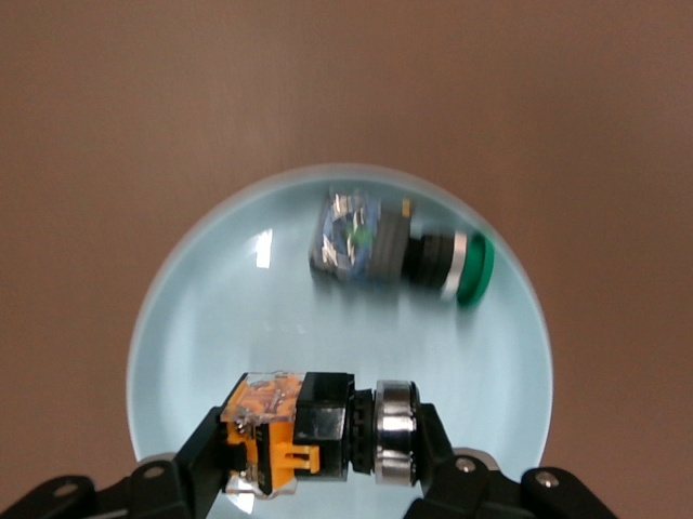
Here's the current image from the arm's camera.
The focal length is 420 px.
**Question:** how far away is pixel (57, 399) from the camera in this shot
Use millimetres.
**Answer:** 183

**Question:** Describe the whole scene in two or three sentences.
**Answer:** A round, pale dish sits on a plain brown surface, with a green-capped push-button part lying in it. In front, a black two-fingered gripper holds a similar part with an orange and clear body, a black middle and a silver metal ring. The part in the dish looks a little blurry.

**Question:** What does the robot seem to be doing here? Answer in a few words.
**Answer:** Picking up or placing push-button switches

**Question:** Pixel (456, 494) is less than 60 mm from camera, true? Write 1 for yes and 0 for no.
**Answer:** 0

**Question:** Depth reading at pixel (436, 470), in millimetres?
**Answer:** 113

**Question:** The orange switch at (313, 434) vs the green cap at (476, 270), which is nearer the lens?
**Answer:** orange switch

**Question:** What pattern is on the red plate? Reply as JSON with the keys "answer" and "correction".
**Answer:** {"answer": "no visible pattern", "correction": "The plate is pale blue, not red."}

